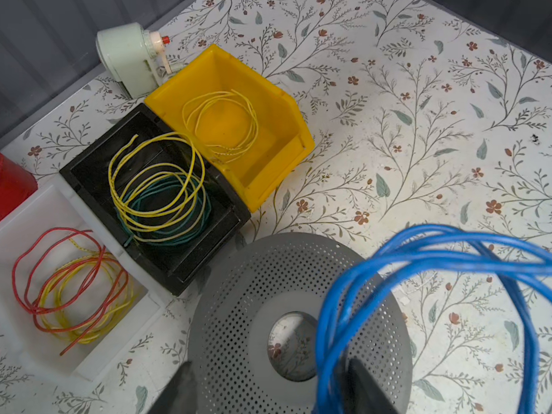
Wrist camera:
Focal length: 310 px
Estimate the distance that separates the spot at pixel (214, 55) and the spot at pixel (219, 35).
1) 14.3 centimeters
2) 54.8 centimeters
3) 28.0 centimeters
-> 1) 14.3 centimeters
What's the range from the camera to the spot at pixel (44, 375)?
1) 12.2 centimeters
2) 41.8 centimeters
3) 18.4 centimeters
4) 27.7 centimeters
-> 4) 27.7 centimeters
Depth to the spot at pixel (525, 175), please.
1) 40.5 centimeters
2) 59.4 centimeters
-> 1) 40.5 centimeters
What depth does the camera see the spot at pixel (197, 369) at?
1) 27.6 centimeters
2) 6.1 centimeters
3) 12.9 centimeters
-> 1) 27.6 centimeters
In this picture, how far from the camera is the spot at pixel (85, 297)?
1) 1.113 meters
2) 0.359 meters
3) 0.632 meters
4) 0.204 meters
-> 2) 0.359 meters
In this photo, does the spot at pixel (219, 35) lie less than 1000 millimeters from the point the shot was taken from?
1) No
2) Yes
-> 2) Yes
